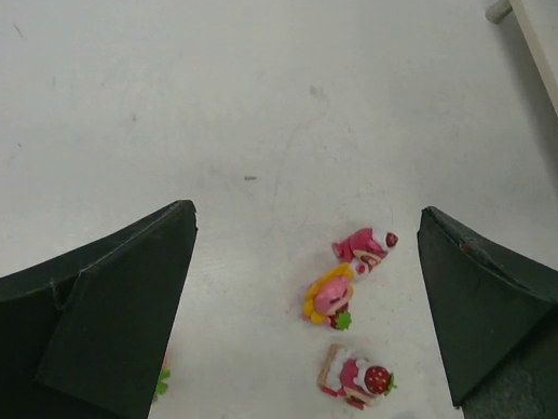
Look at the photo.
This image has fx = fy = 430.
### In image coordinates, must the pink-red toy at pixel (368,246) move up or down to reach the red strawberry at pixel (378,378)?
down

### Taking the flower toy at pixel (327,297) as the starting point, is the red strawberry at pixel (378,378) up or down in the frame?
down

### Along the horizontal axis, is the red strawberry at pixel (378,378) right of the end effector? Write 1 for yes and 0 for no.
1

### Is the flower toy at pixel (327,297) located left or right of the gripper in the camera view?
right

